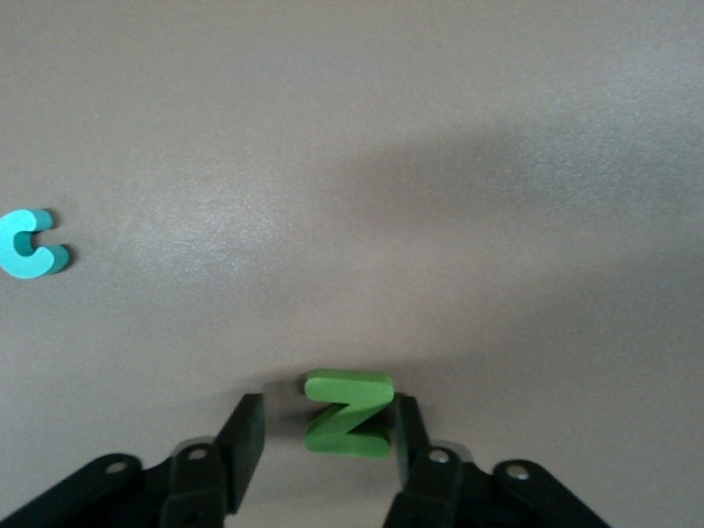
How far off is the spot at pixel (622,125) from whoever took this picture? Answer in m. 0.140 m.
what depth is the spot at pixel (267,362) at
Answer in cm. 16.0 cm.
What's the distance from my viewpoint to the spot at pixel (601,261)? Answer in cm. 14.6 cm.
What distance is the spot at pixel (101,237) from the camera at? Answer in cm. 15.8 cm.
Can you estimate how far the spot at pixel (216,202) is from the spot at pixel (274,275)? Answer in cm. 3.3 cm.
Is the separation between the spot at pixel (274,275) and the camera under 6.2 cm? No.
